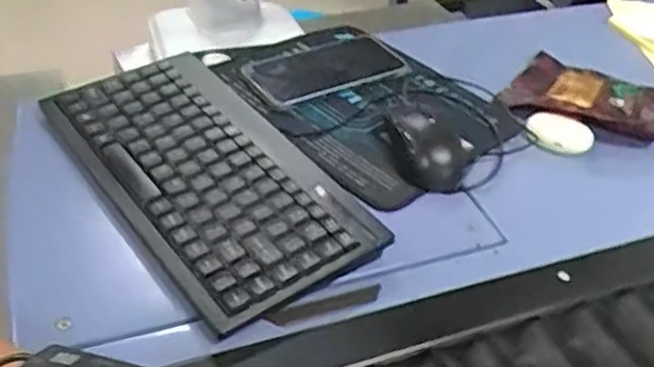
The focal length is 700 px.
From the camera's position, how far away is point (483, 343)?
1.564ft

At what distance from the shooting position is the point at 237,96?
635 millimetres

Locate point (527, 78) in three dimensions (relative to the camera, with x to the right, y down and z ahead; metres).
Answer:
(0.229, -0.120, 0.797)

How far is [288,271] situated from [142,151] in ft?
0.556

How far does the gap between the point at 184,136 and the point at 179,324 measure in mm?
172

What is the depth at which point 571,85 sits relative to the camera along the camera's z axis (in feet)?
2.511

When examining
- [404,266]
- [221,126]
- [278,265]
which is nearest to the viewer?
[278,265]

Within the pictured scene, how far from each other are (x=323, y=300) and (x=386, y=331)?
48 millimetres

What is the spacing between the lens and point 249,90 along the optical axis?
2.175 feet

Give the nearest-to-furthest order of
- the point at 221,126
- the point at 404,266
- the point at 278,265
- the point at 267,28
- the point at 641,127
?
the point at 278,265, the point at 404,266, the point at 221,126, the point at 641,127, the point at 267,28

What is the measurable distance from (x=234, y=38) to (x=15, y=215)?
70.4 cm

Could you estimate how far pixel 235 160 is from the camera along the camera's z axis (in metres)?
0.550

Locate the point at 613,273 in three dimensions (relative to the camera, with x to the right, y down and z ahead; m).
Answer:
(0.220, 0.069, 0.539)

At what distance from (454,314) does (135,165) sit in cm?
26.1

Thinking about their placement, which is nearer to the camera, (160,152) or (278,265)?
(278,265)

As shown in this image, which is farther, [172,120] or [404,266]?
[172,120]

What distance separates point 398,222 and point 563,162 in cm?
19.9

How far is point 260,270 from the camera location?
1.527 feet

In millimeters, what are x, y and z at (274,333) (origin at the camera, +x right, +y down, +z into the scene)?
(-35, 98, 458)

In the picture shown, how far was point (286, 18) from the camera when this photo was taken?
137.6cm

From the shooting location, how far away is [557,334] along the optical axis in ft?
1.626

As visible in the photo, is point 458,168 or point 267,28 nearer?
point 458,168

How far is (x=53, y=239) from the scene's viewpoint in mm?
628
